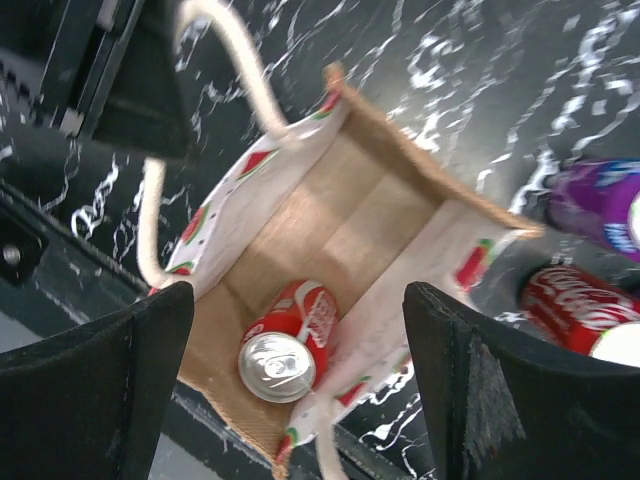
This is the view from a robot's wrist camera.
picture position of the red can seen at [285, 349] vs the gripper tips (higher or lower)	lower
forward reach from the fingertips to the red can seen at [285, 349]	3 cm
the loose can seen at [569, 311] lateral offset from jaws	18 cm to the right
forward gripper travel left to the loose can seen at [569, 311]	5 cm
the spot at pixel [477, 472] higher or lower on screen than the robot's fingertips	lower
